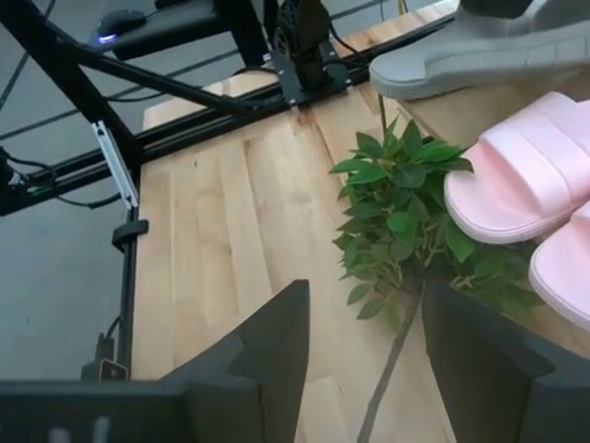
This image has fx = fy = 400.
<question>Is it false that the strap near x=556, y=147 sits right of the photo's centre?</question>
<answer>No</answer>
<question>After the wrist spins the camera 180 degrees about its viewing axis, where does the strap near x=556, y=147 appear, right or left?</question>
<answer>Left</answer>
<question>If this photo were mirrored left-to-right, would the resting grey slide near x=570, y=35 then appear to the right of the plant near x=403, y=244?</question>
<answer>No</answer>
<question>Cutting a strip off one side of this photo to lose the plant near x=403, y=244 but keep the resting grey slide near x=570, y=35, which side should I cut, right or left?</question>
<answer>Left</answer>
